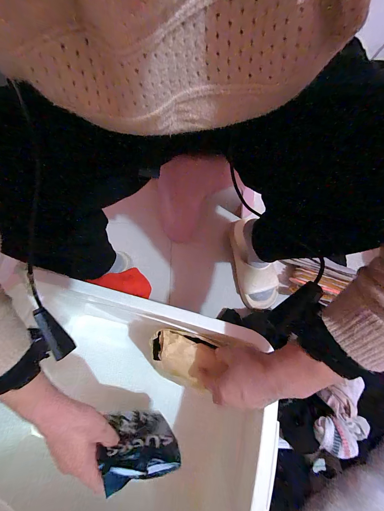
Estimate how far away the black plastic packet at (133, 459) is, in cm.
38.2
